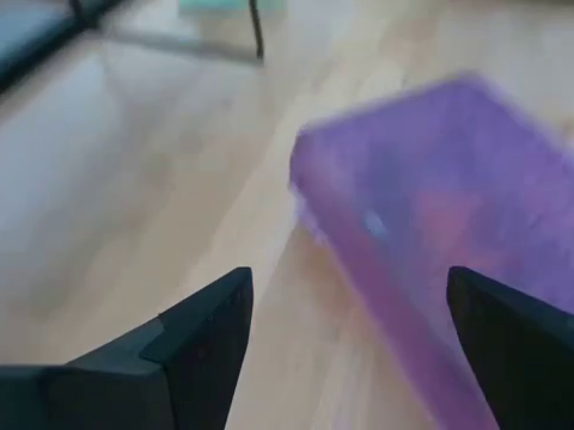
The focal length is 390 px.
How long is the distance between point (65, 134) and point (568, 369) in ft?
1.16

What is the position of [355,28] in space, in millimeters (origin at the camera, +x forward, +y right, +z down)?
(382, 69, -187)

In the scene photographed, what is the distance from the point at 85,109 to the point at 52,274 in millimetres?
162

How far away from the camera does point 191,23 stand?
415 millimetres

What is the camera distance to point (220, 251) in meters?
0.24

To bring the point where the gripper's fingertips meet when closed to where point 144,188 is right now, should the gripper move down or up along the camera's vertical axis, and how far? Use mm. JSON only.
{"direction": "up", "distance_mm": 39}

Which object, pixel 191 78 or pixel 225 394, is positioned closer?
pixel 225 394

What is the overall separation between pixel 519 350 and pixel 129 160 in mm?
283

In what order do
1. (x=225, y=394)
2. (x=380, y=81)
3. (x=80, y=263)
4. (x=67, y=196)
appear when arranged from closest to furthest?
(x=225, y=394) → (x=80, y=263) → (x=67, y=196) → (x=380, y=81)

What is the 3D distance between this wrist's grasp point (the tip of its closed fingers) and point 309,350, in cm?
9.7

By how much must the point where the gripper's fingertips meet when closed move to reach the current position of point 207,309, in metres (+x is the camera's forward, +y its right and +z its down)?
(-0.028, -0.035, -0.001)

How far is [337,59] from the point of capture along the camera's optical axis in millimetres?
351

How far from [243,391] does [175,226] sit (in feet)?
0.37

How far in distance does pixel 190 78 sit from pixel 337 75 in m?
0.13

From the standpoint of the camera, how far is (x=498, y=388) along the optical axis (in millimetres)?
79

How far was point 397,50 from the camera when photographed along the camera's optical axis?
35.1 cm

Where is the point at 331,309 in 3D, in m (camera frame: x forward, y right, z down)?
(0.205, 0.024, 0.051)

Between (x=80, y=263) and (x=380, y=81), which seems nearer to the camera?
(x=80, y=263)

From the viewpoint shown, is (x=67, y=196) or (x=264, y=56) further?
(x=264, y=56)

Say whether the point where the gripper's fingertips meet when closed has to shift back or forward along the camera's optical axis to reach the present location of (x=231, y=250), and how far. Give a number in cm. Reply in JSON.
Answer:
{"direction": "forward", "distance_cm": 12.8}

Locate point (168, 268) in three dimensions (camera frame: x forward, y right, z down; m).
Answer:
(0.233, -0.069, 0.031)

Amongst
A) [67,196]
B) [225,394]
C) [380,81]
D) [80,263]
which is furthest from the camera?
[380,81]

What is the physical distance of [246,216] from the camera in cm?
25.1

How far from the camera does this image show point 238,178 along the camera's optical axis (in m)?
0.27

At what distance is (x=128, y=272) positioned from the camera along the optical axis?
0.23m

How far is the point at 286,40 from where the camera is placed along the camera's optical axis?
0.38m

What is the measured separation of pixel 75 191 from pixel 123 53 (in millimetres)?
181
